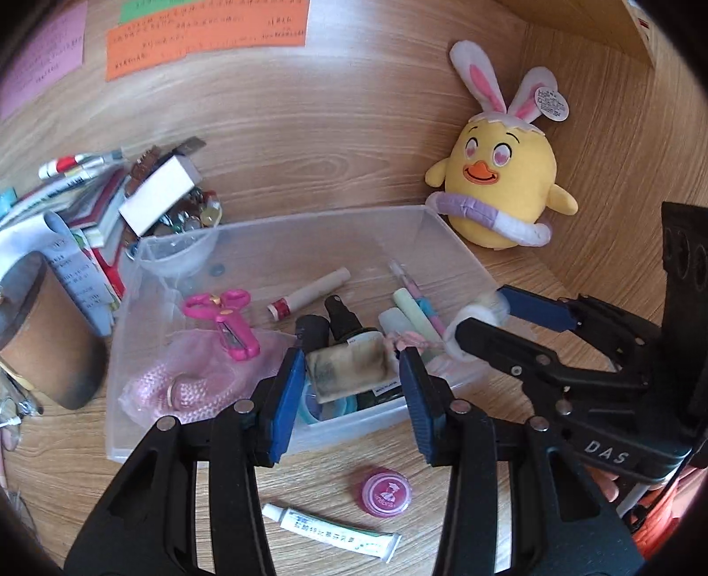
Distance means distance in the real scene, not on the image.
Calculate the distance from the spot at (369, 492) to the spot at (550, 368). Reply in plain English.
About 124 mm.
Calculate the distance from the spot at (482, 96) to the spot at (404, 374). Reply in plain English.
About 353 mm.
Calculate the distance from the spot at (525, 431) to the spot at (410, 147). Reply in plain English.
About 356 mm.
